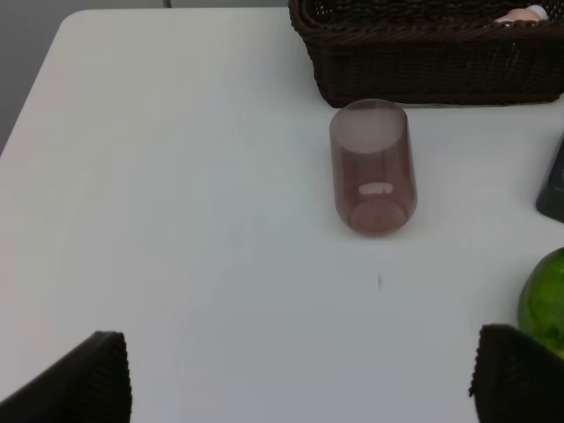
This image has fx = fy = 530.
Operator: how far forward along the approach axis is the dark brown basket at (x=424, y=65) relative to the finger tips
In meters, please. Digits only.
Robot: 0.367
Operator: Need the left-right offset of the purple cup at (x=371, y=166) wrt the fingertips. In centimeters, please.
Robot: 6.1 right
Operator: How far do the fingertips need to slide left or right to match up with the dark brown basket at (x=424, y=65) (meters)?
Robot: 0.116 right
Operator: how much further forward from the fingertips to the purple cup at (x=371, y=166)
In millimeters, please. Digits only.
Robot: 277
